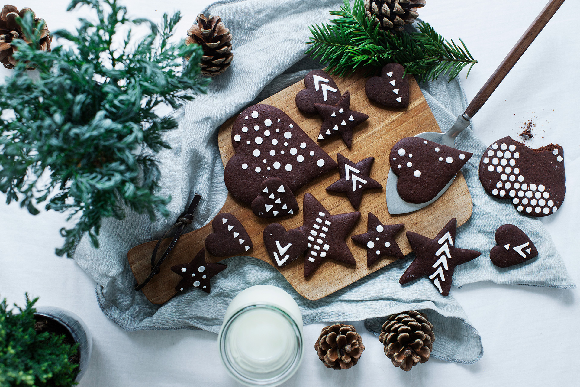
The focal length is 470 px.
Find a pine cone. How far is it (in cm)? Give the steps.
Location: (211, 44)
Edge pixels: (202, 13), (220, 73)
Size in pixels = √((220 - 202)² + (73 - 13)²) = 63 px
Real size ≈ 6.6 cm
Depth = focal length × real size / size in pixels = 470 × 6.6 / 63 = 49.2 cm
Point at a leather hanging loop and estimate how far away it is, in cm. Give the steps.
Location: (180, 227)
Edge pixels: (138, 290), (199, 195)
Size in pixels = √((199 - 138)² + (290 - 195)²) = 113 px
Real size ≈ 12.3 cm
Depth = focal length × real size / size in pixels = 470 × 12.3 / 113 = 51.2 cm
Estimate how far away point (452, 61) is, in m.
0.53
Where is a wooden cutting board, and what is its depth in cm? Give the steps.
Location: (336, 203)
Edge pixels: (138, 280), (438, 129)
Size in pixels = √((438 - 138)² + (280 - 129)²) = 336 px
Real size ≈ 37.6 cm
Depth = focal length × real size / size in pixels = 470 × 37.6 / 336 = 52.6 cm
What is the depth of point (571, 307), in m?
0.55
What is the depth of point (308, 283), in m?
0.52
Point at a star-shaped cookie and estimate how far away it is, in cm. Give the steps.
Location: (325, 234)
Edge pixels: (309, 193), (327, 258)
Size in pixels = √((327 - 309)² + (258 - 193)²) = 67 px
Real size ≈ 7.4 cm
Depth = focal length × real size / size in pixels = 470 × 7.4 / 67 = 51.9 cm
